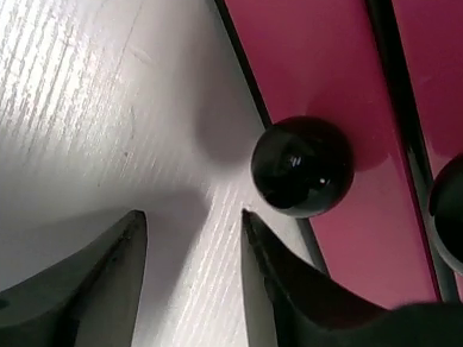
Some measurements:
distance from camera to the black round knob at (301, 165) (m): 0.120
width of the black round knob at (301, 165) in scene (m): 0.027
